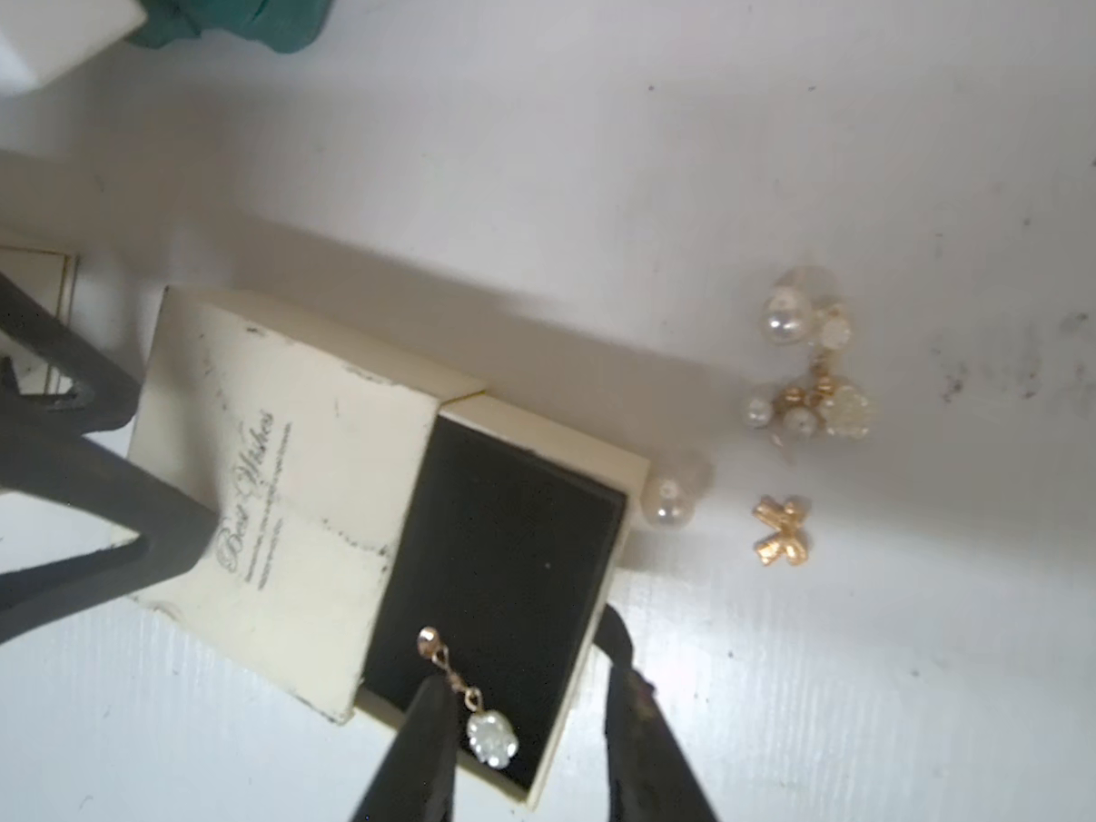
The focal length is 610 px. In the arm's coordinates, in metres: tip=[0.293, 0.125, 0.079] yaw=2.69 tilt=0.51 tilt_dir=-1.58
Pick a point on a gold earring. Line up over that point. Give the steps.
Gold earring: pixel (491, 735)
Spot straight below the gripper: (552, 626)
Error right in the picture ≈ -0.013 m
Error up in the picture ≈ -0.024 m
Picture right, in the arm's axes = (cos(yaw), sin(yaw)) = (cos(2.69), sin(2.69)) = (-0.900, 0.436)
Picture up, in the arm's axes = (-sin(yaw), cos(yaw)) = (-0.436, -0.900)
Move = error right × picture right + error up × picture up = -0.013 × (-0.900, 0.436) + (-0.024) × (-0.436, -0.900) = (0.022, 0.016) m
Goal = tip + move = (0.293, 0.125) + (0.022, 0.016) = (0.315, 0.141) m
Distance to move = √(0.022² + 0.016²) = 0.027 m
Lined up before the move (within 0.02 m)? 0.027 ≥ 0.02, so no
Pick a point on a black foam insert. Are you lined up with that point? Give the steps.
Black foam insert: pixel (509, 523)
Spot straight below the gripper: (552, 626)
Error right in the picture ≈ -0.010 m
Error up in the picture ≈ 0.020 m
Picture right, in the arm's axes = (cos(yaw), sin(yaw)) = (cos(2.69), sin(2.69)) = (-0.900, 0.436)
Picture up, in the arm's axes = (-sin(yaw), cos(yaw)) = (-0.436, -0.900)
Move = error right × picture right + error up × picture up = -0.010 × (-0.900, 0.436) + 0.020 × (-0.436, -0.900) = (0.000, -0.022) m
Goal = tip + move = (0.293, 0.125) + (0.000, -0.022) = (0.293, 0.103) m
Distance to move = √(0.000² + (-0.022)²) = 0.022 m
Lined up (within 0.02 m)? 0.022 ≥ 0.02, so no
